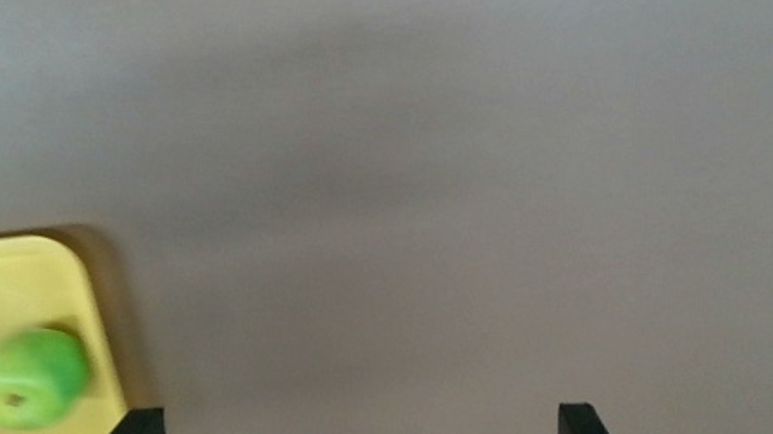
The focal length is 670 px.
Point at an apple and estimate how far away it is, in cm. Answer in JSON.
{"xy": [31, 379], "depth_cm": 52.2}
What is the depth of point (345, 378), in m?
0.583
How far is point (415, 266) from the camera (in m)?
0.549
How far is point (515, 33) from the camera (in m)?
0.492
